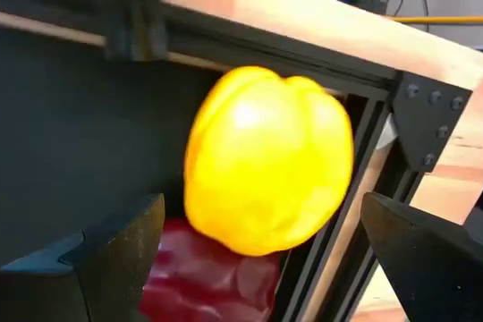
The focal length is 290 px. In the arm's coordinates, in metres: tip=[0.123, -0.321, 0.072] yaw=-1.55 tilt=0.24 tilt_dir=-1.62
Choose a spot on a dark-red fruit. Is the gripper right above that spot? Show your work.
Dark-red fruit: at (208, 267)
Where the gripper would land: (246, 171)
Offset right in the image ~ -0.021 m
Offset up in the image ~ -0.059 m
Image right, in the arm's axes = (cos(yaw), sin(yaw)) = (cos(-1.55), sin(-1.55)) = (0.021, -1.000)
Image up, in the arm's axes = (-sin(yaw), cos(yaw)) = (1.000, 0.021)
Move = offset right * image right + offset up * image up = -0.021 * (0.021, -1.000) + (-0.059) * (1.000, 0.021) = (-0.059, 0.020) m
New position = tip + move = (0.123, -0.321) + (-0.059, 0.020) = (0.064, -0.301) m
Length of the move = sqrt((-0.059)**2 + 0.020**2) = 0.062 m
Lined up (within 0.02 m)? 0.062 >= 0.02, so no
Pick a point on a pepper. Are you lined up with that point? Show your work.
Pepper: at (266, 161)
Where the gripper would land: (246, 171)
Offset right in the image ~ 0.010 m
Offset up in the image ~ 0.004 m
Image right, in the arm's axes = (cos(yaw), sin(yaw)) = (cos(-1.55), sin(-1.55)) = (0.021, -1.000)
Image up, in the arm's axes = (-sin(yaw), cos(yaw)) = (1.000, 0.021)
Move = offset right * image right + offset up * image up = 0.010 * (0.021, -1.000) + 0.004 * (1.000, 0.021) = (0.004, -0.010) m
New position = tip + move = (0.123, -0.321) + (0.004, -0.010) = (0.127, -0.331) m
Length of the move = sqrt(0.004**2 + (-0.010)**2) = 0.011 m
Lined up (within 0.02 m)? 0.011 < 0.02, so yes
